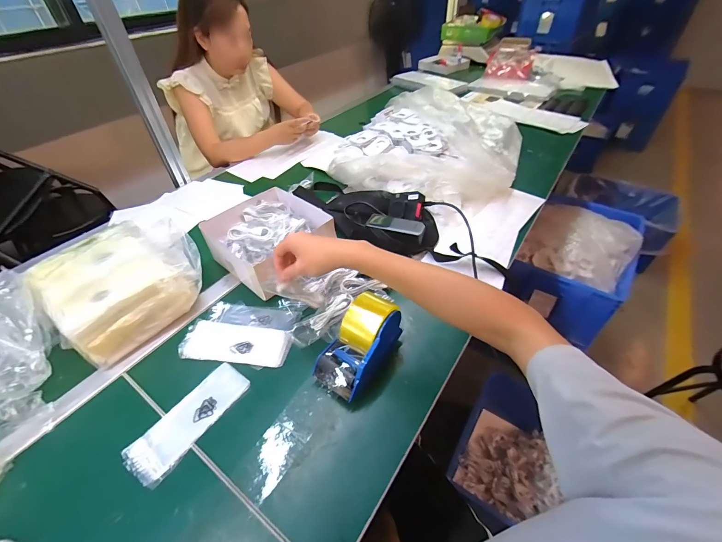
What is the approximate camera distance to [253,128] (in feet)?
4.337

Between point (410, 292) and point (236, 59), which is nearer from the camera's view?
point (410, 292)

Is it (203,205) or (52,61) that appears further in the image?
(52,61)

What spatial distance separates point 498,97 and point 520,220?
978 mm

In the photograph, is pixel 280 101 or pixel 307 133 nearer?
pixel 307 133

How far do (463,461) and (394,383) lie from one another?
893 millimetres

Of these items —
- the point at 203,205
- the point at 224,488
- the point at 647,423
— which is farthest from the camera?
the point at 203,205

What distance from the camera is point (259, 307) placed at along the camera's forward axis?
2.085 feet

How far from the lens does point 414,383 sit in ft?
1.712

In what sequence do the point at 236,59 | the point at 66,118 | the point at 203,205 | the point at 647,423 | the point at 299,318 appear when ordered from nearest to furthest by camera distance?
the point at 647,423
the point at 299,318
the point at 203,205
the point at 236,59
the point at 66,118

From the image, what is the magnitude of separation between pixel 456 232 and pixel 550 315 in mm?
711

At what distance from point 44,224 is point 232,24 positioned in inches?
44.24

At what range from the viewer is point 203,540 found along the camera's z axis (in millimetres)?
388

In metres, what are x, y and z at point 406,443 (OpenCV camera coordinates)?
(0.064, 0.242, 0.458)

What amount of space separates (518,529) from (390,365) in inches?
10.04

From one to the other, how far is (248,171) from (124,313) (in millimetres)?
638

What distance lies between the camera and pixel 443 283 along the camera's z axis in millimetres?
414

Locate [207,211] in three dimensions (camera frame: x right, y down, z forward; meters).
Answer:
(-0.418, -0.163, 0.892)

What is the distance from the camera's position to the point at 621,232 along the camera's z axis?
1.144 metres

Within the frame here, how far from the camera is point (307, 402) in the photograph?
1.581 feet

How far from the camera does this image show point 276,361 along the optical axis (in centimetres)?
54.1

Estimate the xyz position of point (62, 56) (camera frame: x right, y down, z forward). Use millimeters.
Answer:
(-1257, -901, 1374)

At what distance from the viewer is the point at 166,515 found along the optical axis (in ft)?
1.328
